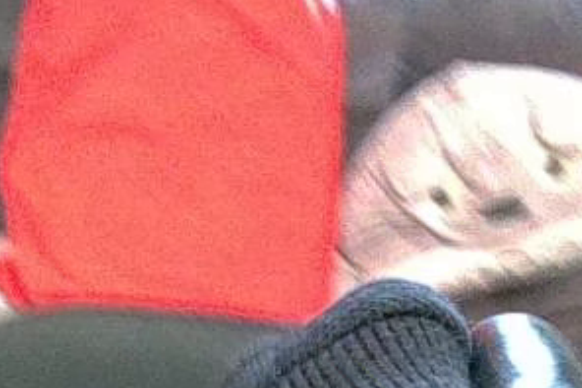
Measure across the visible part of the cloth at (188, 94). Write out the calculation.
Real size: about 37.7 cm
Edges: (14, 83), (341, 104)
Apparent size = sqrt((341 - 14)^2 + (104 - 83)^2) = 328 px
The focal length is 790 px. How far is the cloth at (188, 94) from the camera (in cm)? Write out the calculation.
Distance from the camera = focal length * real size / apparent size = 790 * 37.7 / 328 = 90.8 cm
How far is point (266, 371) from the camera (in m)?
0.078
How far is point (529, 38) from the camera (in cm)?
97.4
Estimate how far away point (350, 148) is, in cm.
98.5
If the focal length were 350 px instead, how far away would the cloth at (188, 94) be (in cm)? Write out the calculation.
Distance from the camera = focal length * real size / apparent size = 350 * 37.7 / 328 = 40.2 cm
